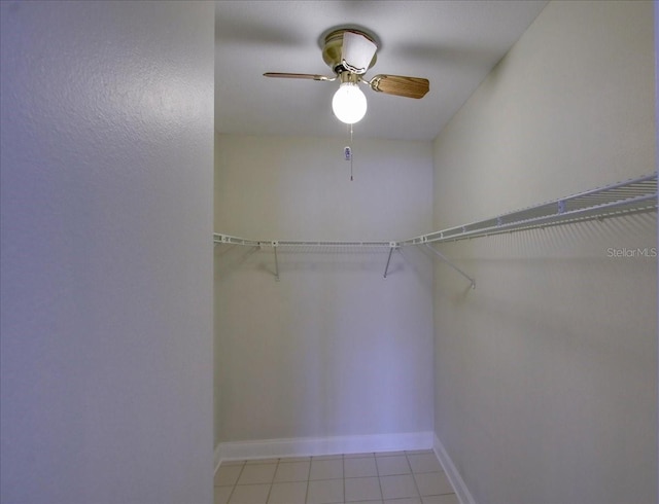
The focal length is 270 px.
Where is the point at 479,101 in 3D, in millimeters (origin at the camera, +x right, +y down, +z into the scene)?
(915, -921, 1619)

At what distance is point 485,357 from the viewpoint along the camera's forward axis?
60.2 inches

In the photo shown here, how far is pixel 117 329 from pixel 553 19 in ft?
5.84

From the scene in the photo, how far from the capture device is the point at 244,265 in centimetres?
224

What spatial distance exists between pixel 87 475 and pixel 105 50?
0.67m

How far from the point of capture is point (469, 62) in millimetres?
1434

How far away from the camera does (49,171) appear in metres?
0.35

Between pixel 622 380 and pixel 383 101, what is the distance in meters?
1.80

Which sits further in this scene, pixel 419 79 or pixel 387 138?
pixel 387 138

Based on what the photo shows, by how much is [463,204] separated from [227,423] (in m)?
2.51

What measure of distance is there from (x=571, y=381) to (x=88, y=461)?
140 cm

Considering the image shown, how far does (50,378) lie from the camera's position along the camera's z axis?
351mm

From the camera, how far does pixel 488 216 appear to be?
4.92 feet

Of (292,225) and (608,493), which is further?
(292,225)

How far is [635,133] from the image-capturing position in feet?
2.53

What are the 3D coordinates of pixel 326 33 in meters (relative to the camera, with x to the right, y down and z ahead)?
(-0.01, -1.04, 1.26)

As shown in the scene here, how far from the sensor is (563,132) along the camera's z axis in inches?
40.1

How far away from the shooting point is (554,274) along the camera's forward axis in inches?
41.5

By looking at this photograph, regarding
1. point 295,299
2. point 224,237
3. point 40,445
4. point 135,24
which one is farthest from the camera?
point 295,299

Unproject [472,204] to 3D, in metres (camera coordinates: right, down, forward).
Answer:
(0.91, -0.31, 1.69)

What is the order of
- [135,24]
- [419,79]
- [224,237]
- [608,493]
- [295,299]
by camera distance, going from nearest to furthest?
[135,24] < [608,493] < [419,79] < [224,237] < [295,299]

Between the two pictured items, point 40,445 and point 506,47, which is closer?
point 40,445

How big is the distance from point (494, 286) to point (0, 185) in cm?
173
